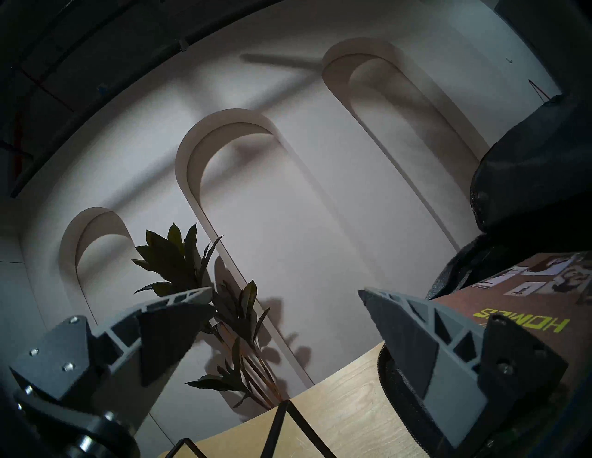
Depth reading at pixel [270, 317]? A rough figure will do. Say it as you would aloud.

one hundred fifty-five centimetres

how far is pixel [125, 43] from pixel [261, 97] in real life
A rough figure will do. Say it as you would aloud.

one hundred seventy-six centimetres

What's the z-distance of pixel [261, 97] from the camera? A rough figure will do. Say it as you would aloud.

one hundred fifty-nine centimetres

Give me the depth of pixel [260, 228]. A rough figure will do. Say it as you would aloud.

one hundred sixty-four centimetres

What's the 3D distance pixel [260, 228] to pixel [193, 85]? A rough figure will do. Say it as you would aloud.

one hundred twenty-five centimetres

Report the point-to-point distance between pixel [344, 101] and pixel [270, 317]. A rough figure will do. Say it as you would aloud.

one hundred seventy-seven centimetres

